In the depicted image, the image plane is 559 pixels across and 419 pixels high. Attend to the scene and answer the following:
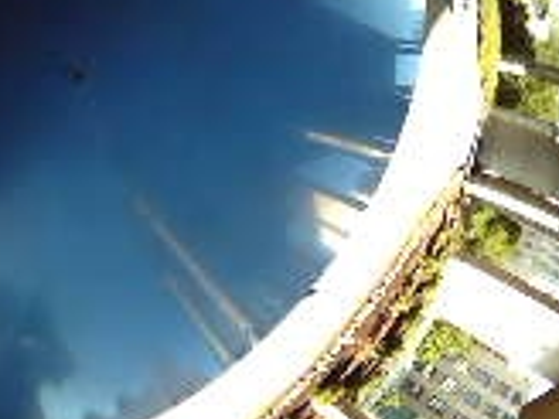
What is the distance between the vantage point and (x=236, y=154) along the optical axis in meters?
0.129

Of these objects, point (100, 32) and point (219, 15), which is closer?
point (100, 32)

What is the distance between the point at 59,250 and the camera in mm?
79

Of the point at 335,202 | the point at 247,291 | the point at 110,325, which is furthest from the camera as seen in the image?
the point at 335,202

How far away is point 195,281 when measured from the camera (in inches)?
5.69

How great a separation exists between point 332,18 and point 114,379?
27.9cm

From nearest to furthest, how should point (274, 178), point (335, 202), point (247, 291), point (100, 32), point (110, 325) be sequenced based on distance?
point (100, 32) → point (110, 325) → point (274, 178) → point (247, 291) → point (335, 202)

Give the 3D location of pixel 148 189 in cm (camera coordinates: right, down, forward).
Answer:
(-5.6, -0.8, 10.0)

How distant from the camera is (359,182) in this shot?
9.97 inches

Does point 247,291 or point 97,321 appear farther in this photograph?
point 247,291

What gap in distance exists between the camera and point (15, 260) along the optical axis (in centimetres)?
6.5

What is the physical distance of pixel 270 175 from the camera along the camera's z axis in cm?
15.4

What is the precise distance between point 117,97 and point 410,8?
1.079 ft

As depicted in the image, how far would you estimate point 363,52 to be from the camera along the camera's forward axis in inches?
7.22

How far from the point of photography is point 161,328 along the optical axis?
0.140m

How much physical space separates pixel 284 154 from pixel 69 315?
148mm

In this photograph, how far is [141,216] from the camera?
102 mm

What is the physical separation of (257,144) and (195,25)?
0.225 ft

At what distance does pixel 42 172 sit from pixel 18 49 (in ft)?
0.147

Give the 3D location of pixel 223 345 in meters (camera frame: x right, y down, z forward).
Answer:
(-0.041, 0.115, 0.200)

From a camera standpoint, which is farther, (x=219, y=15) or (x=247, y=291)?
(x=247, y=291)

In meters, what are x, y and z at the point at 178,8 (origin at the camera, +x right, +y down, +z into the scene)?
(-0.035, -0.080, 0.077)
